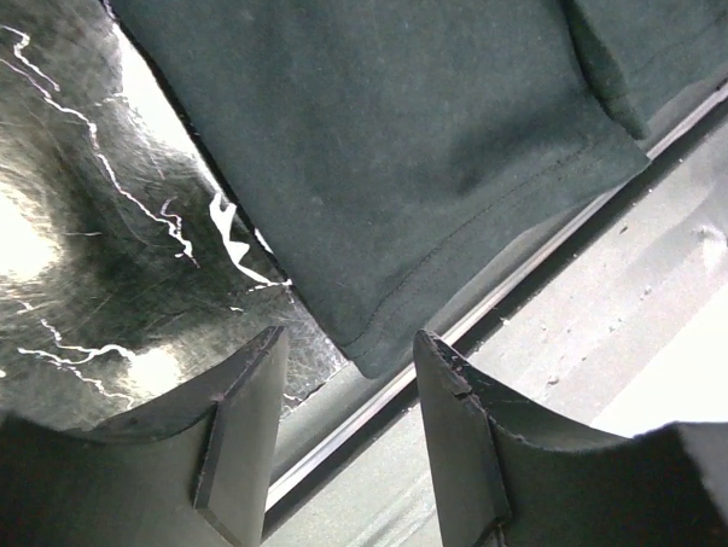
Operator: Estimate the distance from the camera to pixel <192, 330>. I need it in cm.
Robot: 15.2 cm.
Operator: Find the difference in distance from the camera, pixel <191, 38> versus pixel <164, 414>. I need it in cm.
Robot: 4.8 cm.
Operator: From where the camera is, is pixel <420, 217> the more distant one compared to pixel <209, 257>?
Robot: Yep.
